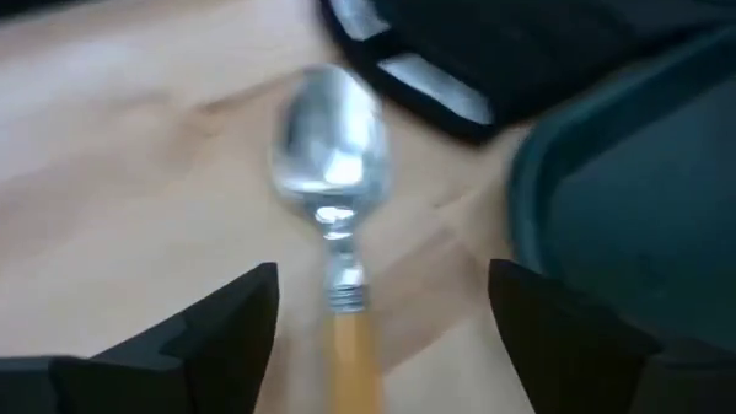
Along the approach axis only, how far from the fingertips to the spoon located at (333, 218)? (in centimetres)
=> 3.4
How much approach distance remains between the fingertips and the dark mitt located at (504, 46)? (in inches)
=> 3.4
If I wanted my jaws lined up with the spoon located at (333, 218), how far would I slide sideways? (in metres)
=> left by 0.015
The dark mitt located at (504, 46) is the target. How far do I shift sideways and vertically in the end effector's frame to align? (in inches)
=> right by 2.2; up by 2.5
